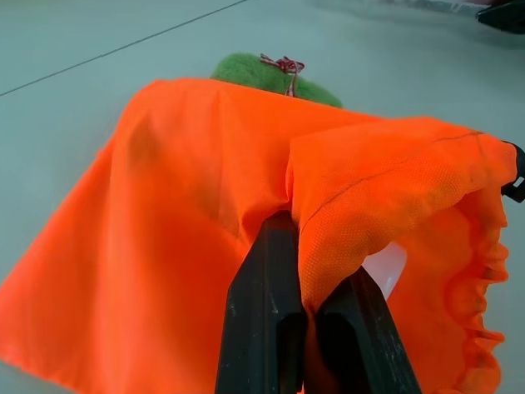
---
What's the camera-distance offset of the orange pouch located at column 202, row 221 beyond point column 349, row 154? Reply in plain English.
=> by 41 mm
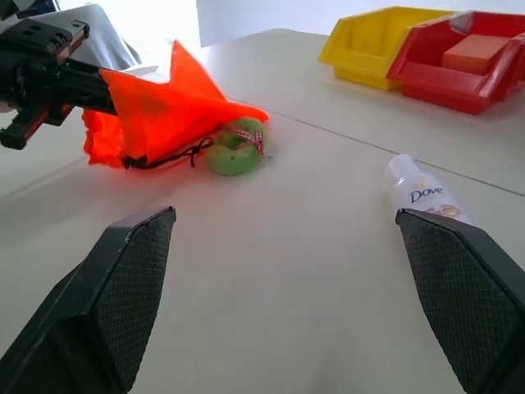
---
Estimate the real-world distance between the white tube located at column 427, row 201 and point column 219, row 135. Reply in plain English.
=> Around 195 mm.
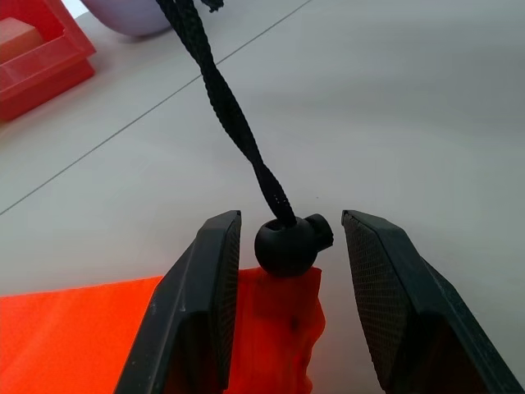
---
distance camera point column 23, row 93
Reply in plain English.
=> 309 mm.
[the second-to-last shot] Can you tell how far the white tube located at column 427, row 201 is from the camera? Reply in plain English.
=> Somewhere near 215 mm.
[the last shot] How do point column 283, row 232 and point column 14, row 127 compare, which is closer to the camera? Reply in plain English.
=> Point column 283, row 232, by the look of it.
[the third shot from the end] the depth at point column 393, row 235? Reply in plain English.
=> It's 64 mm away.
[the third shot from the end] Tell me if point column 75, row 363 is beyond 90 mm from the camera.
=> Yep.
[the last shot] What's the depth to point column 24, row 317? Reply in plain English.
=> The depth is 142 mm.
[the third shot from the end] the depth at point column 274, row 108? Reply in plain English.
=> 107 mm or so.
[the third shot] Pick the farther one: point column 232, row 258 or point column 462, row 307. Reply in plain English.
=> I'd go with point column 232, row 258.
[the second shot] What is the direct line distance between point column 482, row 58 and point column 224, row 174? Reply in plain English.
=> About 335 mm, straight-line.
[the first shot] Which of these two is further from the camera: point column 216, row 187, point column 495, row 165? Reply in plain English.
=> point column 216, row 187
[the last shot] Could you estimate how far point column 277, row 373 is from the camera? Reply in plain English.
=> 92 mm, roughly.
